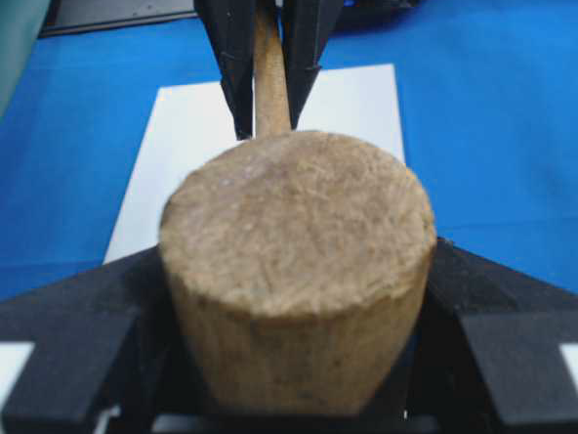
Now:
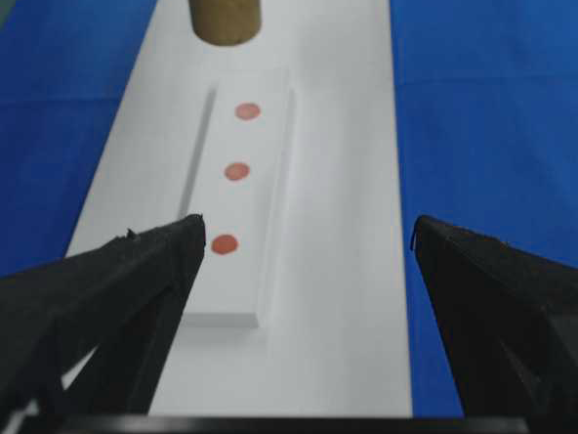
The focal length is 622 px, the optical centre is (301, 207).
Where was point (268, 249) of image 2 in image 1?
out of view
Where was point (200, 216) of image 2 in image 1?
moved
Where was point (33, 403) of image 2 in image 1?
on the gripper
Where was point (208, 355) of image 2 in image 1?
out of view
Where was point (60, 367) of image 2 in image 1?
on the gripper
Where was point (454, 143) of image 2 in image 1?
hidden
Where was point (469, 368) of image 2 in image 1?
on the gripper
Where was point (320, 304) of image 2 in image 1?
out of view
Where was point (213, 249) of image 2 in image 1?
out of view
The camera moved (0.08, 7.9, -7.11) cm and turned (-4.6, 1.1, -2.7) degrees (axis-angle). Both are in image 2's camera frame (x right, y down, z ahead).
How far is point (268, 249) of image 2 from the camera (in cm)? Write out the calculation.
Match in image 1: out of view, so can't triangulate
Estimated depth ≈ 39.3 cm
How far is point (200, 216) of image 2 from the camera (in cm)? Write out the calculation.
Match in image 1: it moved, so can't triangulate
Estimated depth ≈ 16.1 cm
